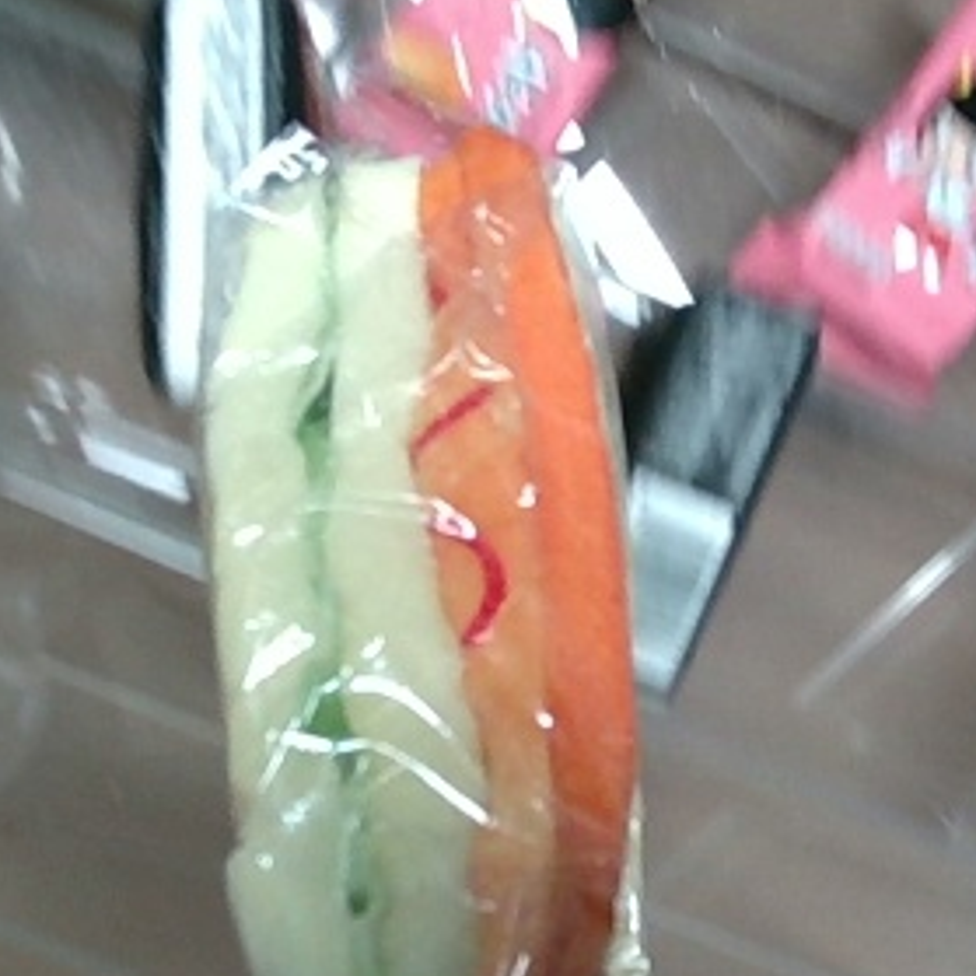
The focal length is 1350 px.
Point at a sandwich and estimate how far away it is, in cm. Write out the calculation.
Pixel: (421, 669)
Endpoints: (229, 731), (634, 707)
Apparent size = sqrt((634 - 229)^2 + (731 - 707)^2) = 406 px
Real size ≈ 3.6 cm
Distance from the camera = focal length * real size / apparent size = 1350 * 3.6 / 406 = 12.0 cm
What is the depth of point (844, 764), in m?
0.392
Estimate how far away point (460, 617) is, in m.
0.118
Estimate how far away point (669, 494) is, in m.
0.240
